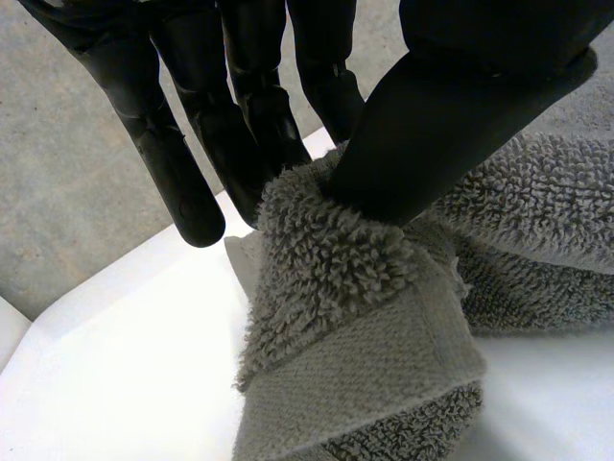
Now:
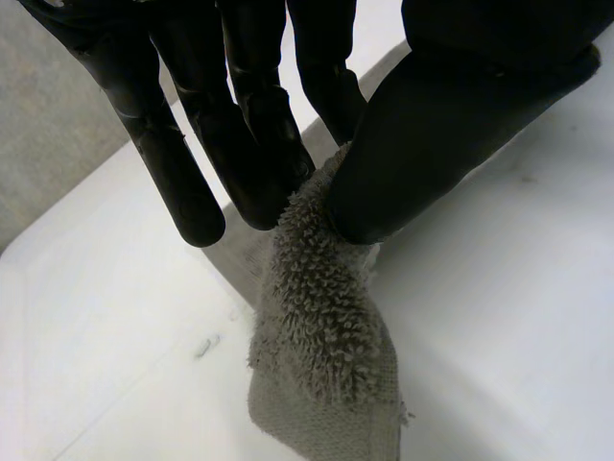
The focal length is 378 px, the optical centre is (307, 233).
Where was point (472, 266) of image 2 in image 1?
out of view
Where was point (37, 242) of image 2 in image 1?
[78, 309]
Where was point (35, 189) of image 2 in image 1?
[98, 239]
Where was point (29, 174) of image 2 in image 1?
[94, 220]
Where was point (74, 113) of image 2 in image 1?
hidden
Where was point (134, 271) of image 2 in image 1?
[178, 415]
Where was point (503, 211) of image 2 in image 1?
out of view
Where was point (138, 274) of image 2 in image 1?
[183, 425]
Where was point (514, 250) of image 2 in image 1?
out of view
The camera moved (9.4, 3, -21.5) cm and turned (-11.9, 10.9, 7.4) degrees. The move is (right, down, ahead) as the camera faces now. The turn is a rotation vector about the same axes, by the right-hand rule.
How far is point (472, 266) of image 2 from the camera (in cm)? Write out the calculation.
In image 1: out of view, so can't triangulate
Depth ≈ 26.2 cm
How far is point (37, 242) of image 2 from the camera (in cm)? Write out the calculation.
In image 1: (78, 309)
Lens distortion: small
With the camera's turn undone = (78, 309) rotated by (11.9, -10.9, -7.4) degrees = (-16, 272)
Disparity in x = -16 - 37 = -53 px
Pixels from centre = -16 - 307 = -323 px
Depth = (focal length * move right - pixels from centre * move ahead) / disparity = (378 * 9.4 - (-323) * (-21.5)) / (-53) = (3553.2 - 6944.5) / (-53) = -3391.3 / (-53) = 64.0 cm
